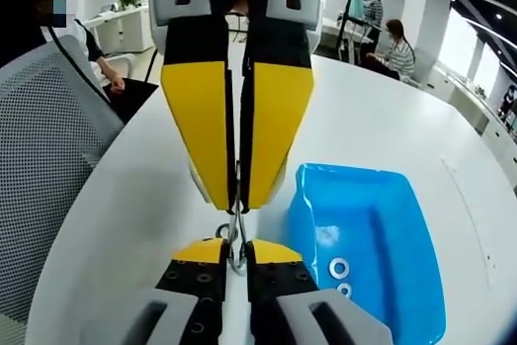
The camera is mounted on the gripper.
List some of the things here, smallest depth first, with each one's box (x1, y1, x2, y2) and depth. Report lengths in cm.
- white cabinet: [121, 7, 153, 52]; 252.0 cm
- white cabinet: [94, 19, 122, 54]; 257.2 cm

